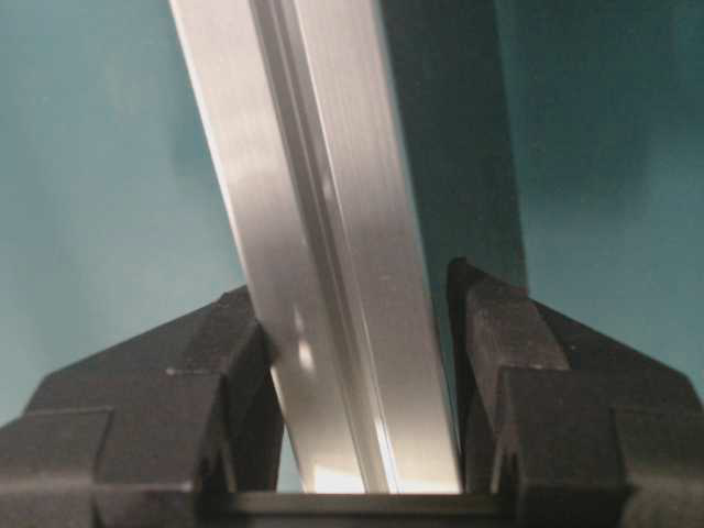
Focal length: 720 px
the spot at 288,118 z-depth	106 millimetres
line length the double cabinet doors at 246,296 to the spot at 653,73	no double cabinet doors in this image
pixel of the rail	320,253
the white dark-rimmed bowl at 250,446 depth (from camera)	not in frame
